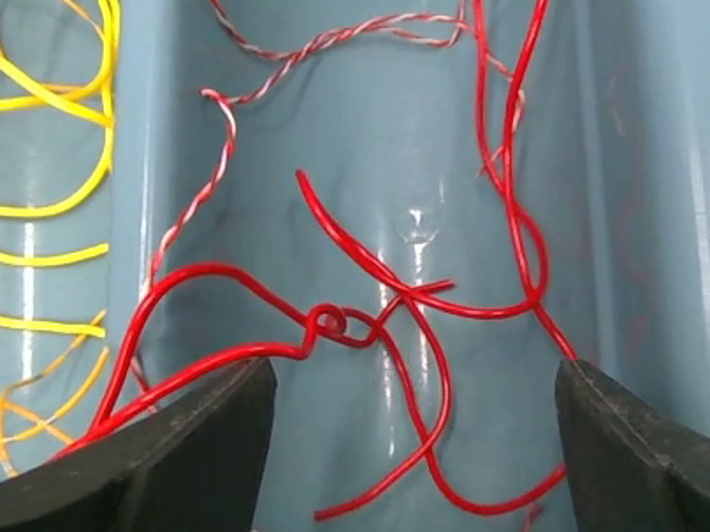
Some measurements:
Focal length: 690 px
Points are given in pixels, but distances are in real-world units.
A straight line from the point at (160, 450) to the point at (36, 316) would be 17.0 centimeters long.
A straight line from the point at (408, 230) to the point at (673, 162) would be 10.2 centimeters long.
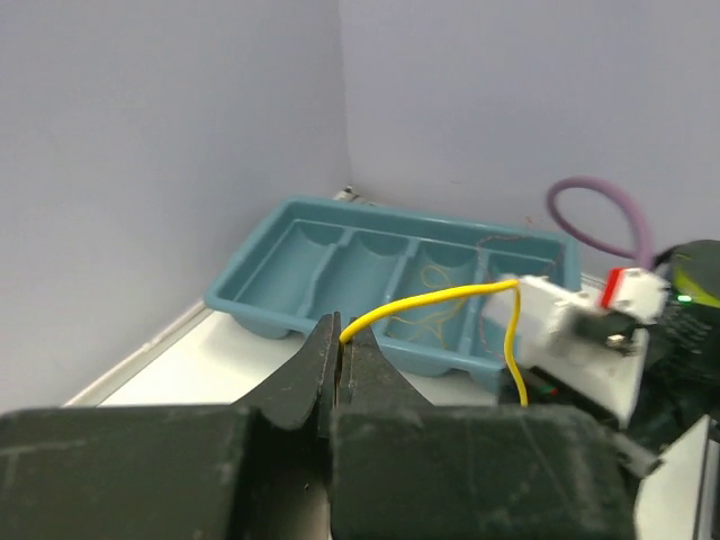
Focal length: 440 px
A straight line from the point at (308, 209) to the point at (150, 278) would be 29.7 centimeters long.
A straight line from the point at (538, 17) to the point at (691, 32) would be 19.0 centimeters long.
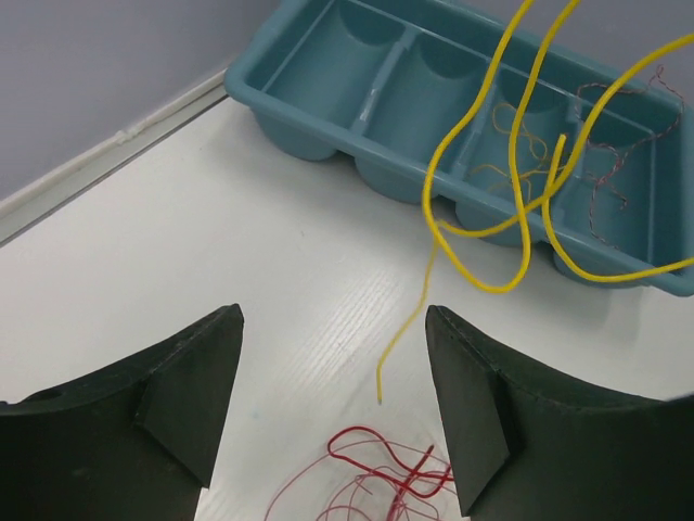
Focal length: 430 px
A straight line from the point at (117, 333) to the point at (572, 206) would be 52.6 centimeters long.
A straight line from the point at (350, 43) to the point at (613, 280) would be 45.6 centimeters long.
